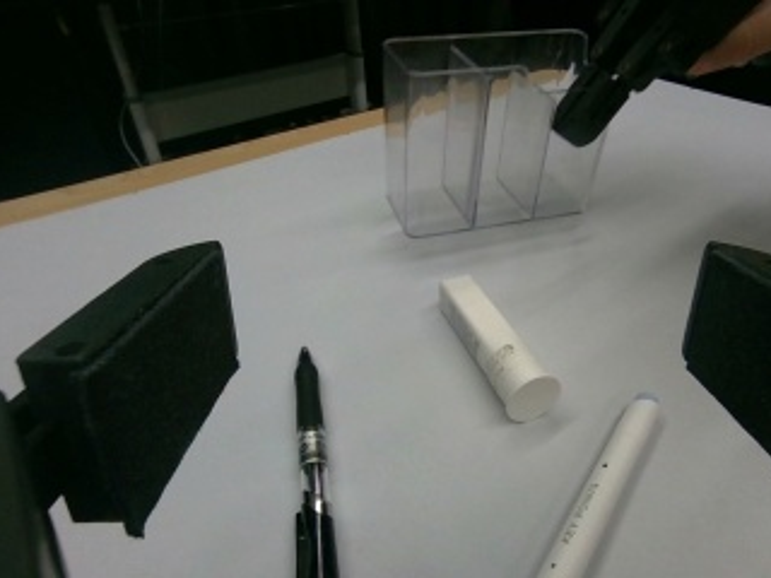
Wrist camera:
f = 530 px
<question>Edge to edge, how wide is the short white tube @ (499, 345) in inches? Reply in plain English.</question>
<answer>In reality, the short white tube @ (499, 345) is 0.9 inches wide.</answer>
<question>Roughly how far is the long white marker @ (601, 482) from the black pen @ (307, 446) in the actual scene in inches? Reply in plain English.</question>
<answer>The Euclidean distance from the long white marker @ (601, 482) to the black pen @ (307, 446) measures 4.6 inches.</answer>
